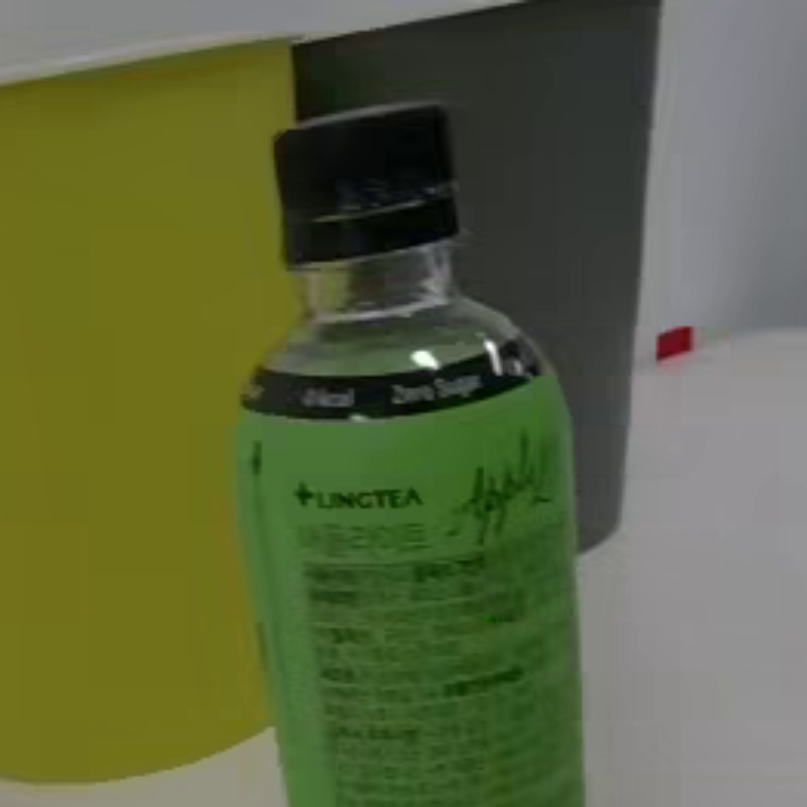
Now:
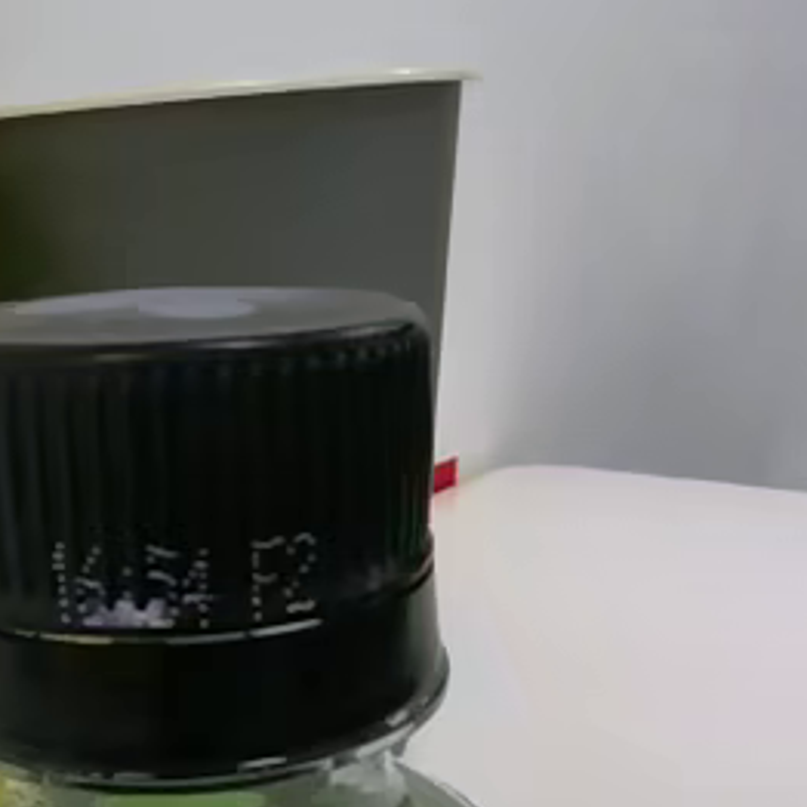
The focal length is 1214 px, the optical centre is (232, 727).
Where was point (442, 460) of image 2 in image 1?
[681, 325]
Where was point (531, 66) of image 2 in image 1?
out of view
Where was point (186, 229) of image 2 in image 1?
[447, 109]
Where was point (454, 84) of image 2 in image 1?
out of view
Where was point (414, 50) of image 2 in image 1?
out of view
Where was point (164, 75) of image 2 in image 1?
out of view
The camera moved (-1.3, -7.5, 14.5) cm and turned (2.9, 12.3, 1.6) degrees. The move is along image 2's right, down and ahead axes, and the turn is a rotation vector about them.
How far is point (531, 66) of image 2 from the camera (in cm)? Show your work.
In image 1: out of view, so can't triangulate
Depth by eye ≈ 70.0 cm
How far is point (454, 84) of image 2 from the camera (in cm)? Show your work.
In image 1: out of view, so can't triangulate
Depth by eye ≈ 34.0 cm
